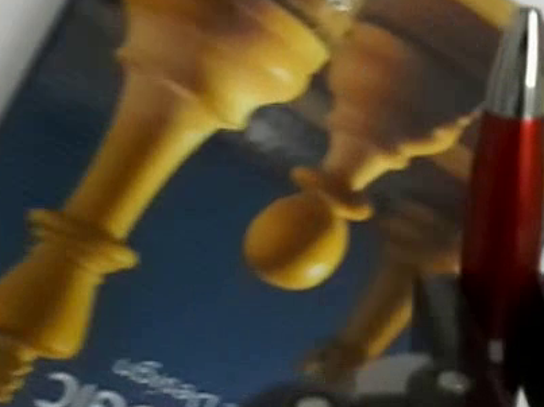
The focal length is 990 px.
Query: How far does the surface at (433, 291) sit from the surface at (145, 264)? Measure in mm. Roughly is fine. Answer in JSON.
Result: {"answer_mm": 187}
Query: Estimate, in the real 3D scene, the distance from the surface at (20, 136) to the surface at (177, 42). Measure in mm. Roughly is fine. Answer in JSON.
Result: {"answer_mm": 57}
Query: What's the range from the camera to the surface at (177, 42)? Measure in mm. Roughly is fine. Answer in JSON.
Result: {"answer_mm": 310}
